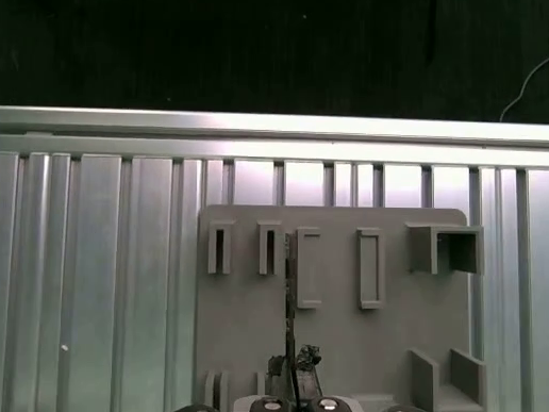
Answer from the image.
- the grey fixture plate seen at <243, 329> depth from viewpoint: 31.6 cm.
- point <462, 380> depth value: 30.6 cm.
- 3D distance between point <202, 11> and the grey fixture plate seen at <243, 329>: 102.5 cm.
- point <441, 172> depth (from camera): 34.0 cm.
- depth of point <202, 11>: 111.7 cm.
